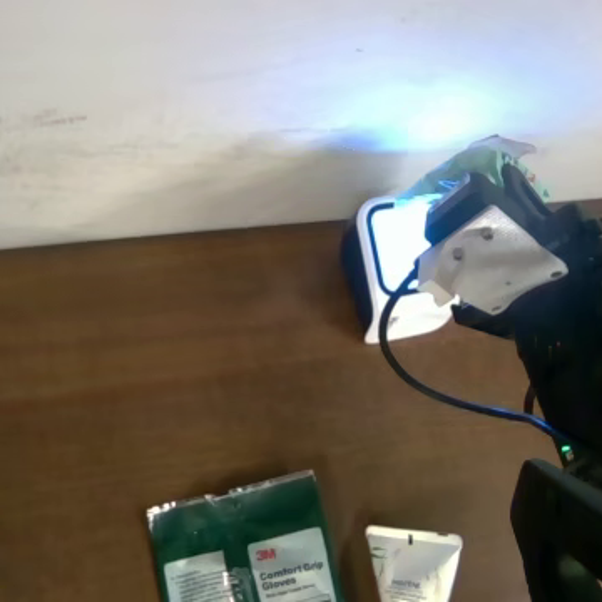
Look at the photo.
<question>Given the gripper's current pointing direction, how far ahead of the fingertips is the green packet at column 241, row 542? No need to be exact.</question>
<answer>9 in</answer>
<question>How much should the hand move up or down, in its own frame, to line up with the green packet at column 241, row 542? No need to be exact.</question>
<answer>12 in down</answer>
